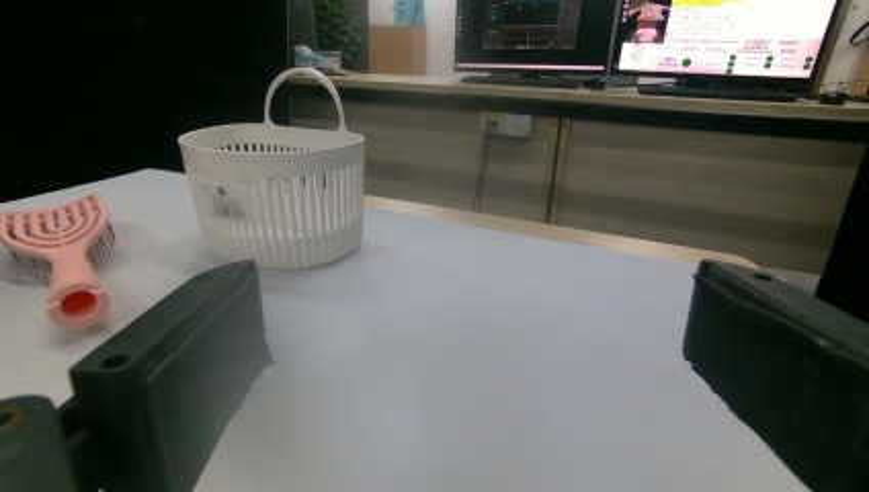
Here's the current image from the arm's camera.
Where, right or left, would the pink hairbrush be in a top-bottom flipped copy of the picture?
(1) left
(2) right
1
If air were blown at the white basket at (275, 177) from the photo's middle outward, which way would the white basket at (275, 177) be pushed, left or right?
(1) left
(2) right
1
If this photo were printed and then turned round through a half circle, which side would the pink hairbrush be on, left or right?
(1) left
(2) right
2
